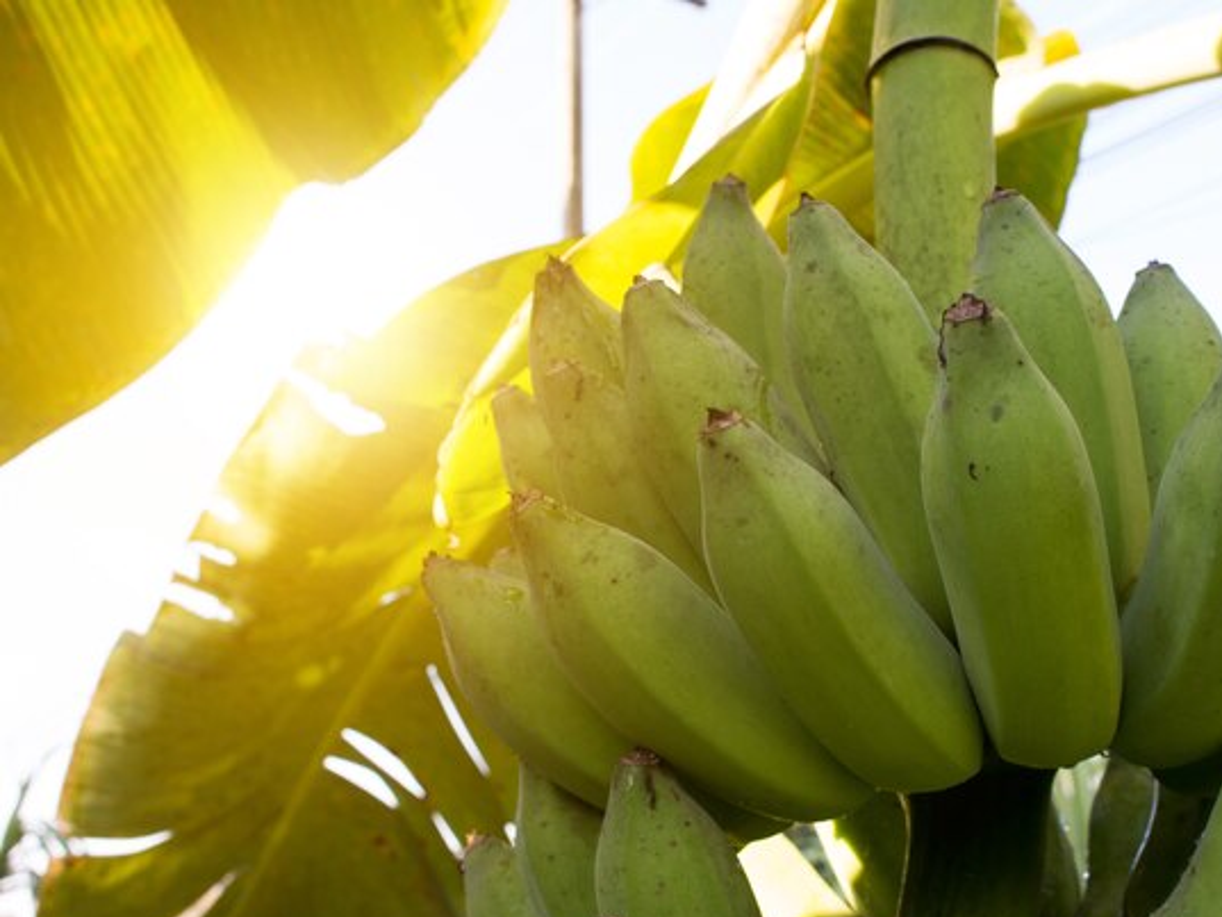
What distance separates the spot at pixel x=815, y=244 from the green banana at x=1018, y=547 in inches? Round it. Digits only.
5
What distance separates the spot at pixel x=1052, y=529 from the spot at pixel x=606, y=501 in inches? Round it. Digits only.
6
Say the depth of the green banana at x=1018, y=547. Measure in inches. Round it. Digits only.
22
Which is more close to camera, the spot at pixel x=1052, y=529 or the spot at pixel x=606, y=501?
spot at pixel x=1052, y=529
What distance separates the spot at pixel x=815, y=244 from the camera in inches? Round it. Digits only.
26
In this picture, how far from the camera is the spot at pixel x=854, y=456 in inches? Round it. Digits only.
25
